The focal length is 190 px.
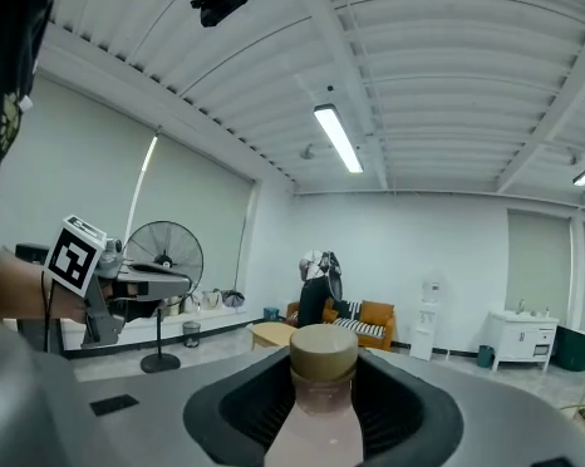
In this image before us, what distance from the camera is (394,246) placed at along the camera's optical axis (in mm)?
2918

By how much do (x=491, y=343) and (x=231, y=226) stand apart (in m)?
4.497

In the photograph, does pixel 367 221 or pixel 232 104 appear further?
pixel 367 221

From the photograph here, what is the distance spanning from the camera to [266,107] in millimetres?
2073

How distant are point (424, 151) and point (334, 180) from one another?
70.96 inches

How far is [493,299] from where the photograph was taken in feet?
6.015

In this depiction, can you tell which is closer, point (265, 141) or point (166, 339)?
point (166, 339)

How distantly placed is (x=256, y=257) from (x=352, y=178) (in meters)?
2.279

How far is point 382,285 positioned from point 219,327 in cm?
273.2

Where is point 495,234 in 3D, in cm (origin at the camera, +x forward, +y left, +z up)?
(203.0, -316.2, 9.5)

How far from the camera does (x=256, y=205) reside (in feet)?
10.969

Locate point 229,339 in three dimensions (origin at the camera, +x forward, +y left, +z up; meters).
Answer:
(2.550, 0.983, -1.536)

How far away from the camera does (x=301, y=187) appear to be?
4089 millimetres

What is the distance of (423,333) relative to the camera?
81.43 inches

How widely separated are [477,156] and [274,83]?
2.623 meters

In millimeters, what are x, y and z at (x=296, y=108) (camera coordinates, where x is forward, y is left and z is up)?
(2018, -14, 1421)

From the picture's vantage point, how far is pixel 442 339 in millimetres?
2135

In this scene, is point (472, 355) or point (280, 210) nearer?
point (472, 355)

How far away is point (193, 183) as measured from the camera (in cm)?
264.3

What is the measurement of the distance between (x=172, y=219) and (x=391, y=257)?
333.8cm

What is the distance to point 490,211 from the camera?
213.6 cm
